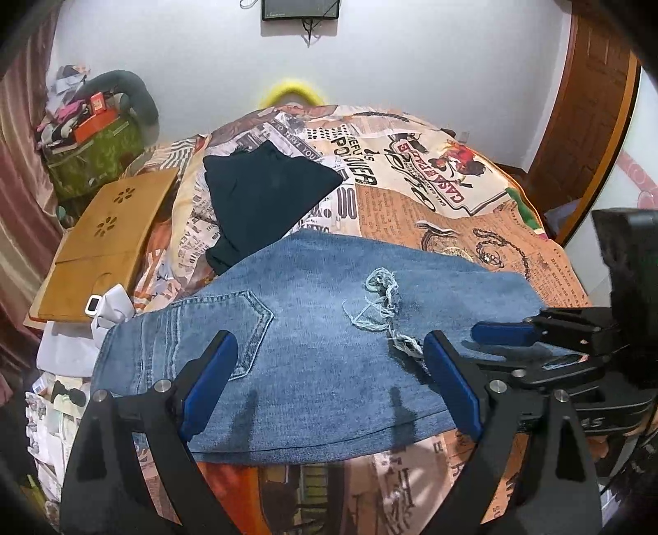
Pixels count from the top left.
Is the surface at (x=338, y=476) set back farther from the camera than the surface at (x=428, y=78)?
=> no
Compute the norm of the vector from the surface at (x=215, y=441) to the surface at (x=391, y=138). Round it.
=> about 0.74 m
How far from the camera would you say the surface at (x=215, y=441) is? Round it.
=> about 0.14 m
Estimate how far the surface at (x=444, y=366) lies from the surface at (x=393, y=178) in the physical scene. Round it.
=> about 0.43 m
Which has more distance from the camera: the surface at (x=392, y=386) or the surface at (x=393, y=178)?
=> the surface at (x=393, y=178)
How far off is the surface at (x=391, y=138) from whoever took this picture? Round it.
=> about 0.64 m
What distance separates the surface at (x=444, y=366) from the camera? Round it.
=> about 0.09 m
